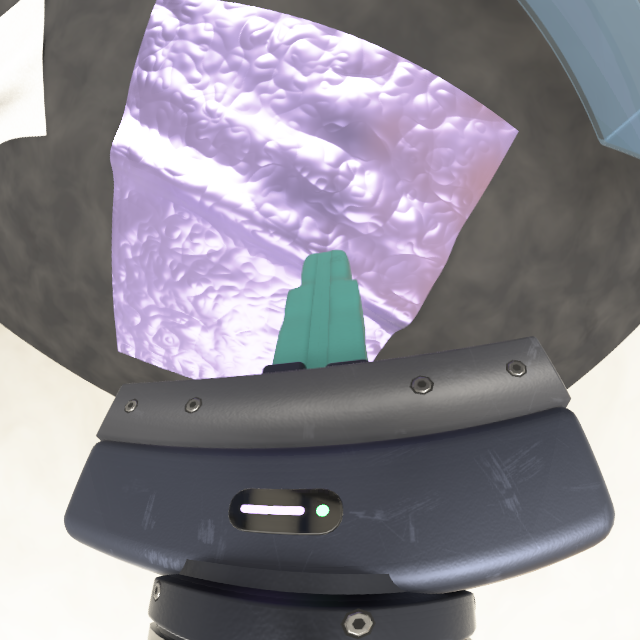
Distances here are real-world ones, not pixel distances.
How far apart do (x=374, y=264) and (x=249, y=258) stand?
8.6 cm

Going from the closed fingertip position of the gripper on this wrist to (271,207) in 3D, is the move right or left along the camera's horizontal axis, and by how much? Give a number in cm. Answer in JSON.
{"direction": "left", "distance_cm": 3.4}

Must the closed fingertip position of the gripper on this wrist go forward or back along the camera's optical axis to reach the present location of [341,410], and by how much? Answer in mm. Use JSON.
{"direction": "back", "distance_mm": 92}

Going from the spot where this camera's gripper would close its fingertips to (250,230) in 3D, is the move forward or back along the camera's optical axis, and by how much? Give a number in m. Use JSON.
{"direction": "forward", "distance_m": 0.040}

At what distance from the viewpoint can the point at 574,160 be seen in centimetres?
14.9

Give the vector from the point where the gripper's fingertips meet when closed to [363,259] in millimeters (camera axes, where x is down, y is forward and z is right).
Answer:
(-15, 50, 24)

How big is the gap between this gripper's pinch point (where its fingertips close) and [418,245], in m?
0.08

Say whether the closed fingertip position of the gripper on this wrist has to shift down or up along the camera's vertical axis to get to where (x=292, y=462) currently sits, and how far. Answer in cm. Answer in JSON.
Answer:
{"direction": "down", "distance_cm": 4.9}

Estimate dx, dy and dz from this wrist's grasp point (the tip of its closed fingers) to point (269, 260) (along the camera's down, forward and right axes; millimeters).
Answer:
(-17, 63, -39)

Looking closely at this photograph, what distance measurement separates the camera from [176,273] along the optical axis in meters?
0.22

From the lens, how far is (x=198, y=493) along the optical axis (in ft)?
0.16

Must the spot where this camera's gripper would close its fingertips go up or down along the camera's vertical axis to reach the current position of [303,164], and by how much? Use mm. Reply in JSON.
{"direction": "up", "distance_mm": 66}

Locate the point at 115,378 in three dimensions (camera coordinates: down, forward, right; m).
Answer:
(0.069, 0.315, -0.243)

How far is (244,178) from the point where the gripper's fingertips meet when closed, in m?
0.08

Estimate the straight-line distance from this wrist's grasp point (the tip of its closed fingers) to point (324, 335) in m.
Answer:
0.06

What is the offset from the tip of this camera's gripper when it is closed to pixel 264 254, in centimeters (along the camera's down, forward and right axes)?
(-2.0, 5.9, -4.2)

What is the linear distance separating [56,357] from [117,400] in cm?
36.5

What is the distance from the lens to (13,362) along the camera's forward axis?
117.5 centimetres

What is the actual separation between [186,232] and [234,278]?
0.162 feet

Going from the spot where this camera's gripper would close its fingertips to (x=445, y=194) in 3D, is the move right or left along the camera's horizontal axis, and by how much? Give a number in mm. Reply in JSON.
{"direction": "right", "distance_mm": 76}
